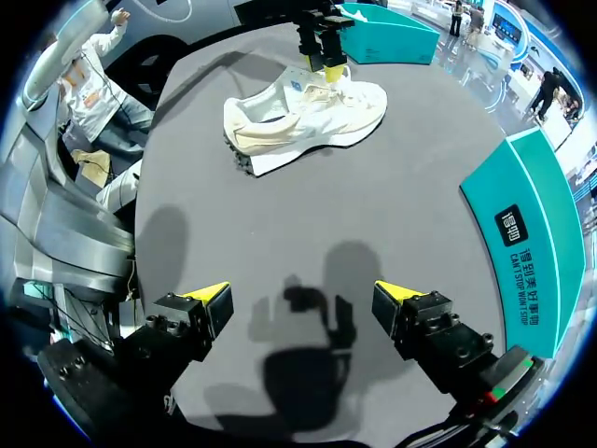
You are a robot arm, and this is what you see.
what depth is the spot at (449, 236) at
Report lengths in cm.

24.4 cm.

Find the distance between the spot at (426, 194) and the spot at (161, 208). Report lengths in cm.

46.6 cm.

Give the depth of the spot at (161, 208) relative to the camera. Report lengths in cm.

30.5 cm.

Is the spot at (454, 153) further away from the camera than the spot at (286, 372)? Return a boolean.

True

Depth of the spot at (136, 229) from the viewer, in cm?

29.6 cm.

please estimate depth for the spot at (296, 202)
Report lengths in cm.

28.5 cm.

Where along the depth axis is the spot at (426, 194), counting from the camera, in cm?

27.1 cm.

